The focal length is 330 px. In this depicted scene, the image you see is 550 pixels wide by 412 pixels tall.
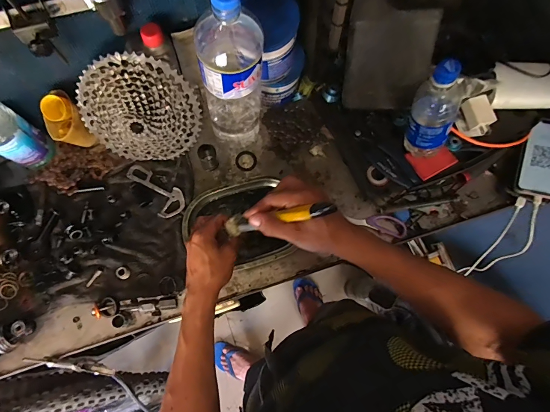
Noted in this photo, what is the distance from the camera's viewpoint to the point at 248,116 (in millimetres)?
629

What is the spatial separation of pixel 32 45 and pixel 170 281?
1.273 ft

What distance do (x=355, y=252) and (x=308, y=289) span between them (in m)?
0.985

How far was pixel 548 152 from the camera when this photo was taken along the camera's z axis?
626mm

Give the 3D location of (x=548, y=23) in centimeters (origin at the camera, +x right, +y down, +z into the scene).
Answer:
(49.7, -33.1, 65.1)

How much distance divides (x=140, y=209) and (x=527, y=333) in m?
0.582

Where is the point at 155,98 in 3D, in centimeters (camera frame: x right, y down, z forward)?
(-19.1, -17.0, 52.3)

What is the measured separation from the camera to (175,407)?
362 mm

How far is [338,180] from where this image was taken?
64.1cm

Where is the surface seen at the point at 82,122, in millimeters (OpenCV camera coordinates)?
(-328, -141, 548)

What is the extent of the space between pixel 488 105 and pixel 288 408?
0.585 metres

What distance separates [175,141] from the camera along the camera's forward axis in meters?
0.590

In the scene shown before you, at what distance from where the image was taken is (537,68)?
58.5 cm

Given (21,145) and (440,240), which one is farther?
(440,240)

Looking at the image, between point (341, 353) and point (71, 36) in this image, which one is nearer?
point (341, 353)

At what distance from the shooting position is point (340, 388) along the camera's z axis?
16.11 inches

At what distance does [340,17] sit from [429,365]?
49.4cm

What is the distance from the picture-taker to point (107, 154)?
61.3cm

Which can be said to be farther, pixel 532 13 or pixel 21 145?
pixel 532 13

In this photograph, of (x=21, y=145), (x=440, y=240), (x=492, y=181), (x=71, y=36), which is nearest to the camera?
(x=71, y=36)

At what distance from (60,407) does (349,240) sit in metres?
0.770

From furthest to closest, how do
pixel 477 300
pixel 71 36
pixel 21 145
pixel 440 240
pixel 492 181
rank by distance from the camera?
pixel 440 240
pixel 492 181
pixel 21 145
pixel 71 36
pixel 477 300

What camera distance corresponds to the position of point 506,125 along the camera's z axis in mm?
635
